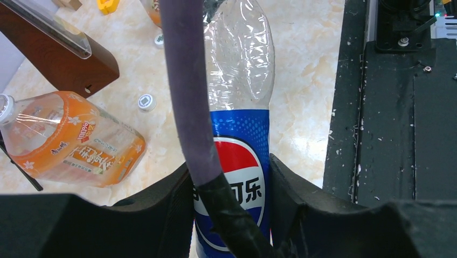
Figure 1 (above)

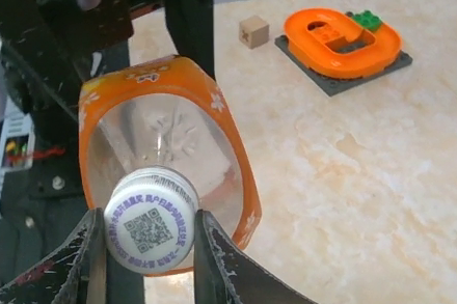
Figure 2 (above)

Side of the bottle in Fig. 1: left.
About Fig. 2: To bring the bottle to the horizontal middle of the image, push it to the right.
